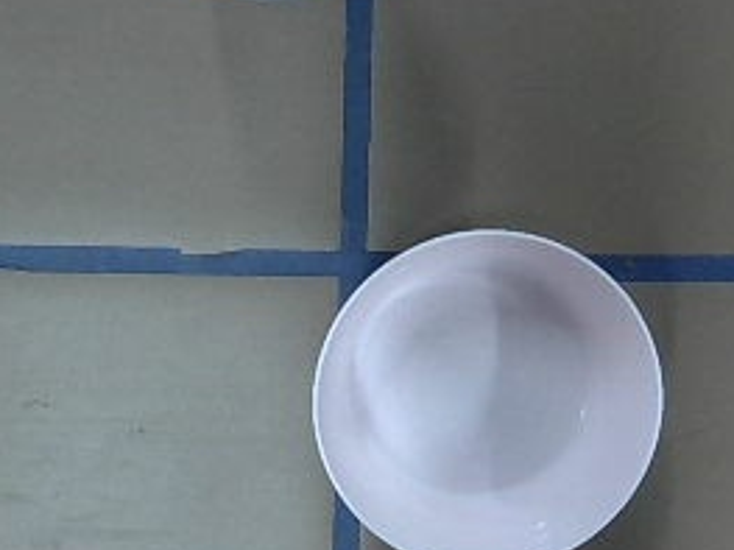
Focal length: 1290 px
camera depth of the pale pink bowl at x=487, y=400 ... 19.1 inches
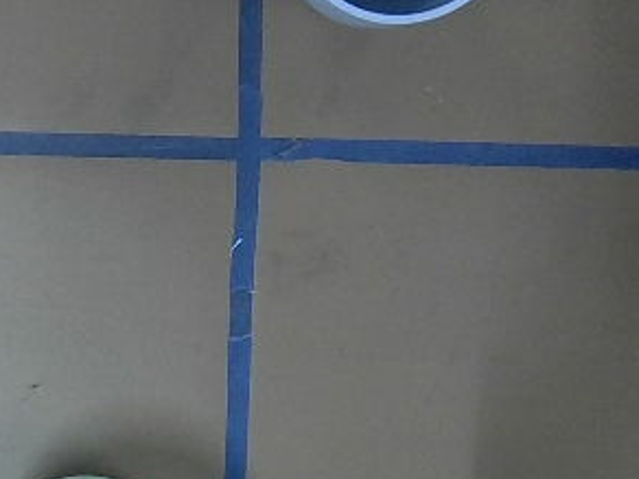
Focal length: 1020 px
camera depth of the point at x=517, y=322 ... 18.4 inches
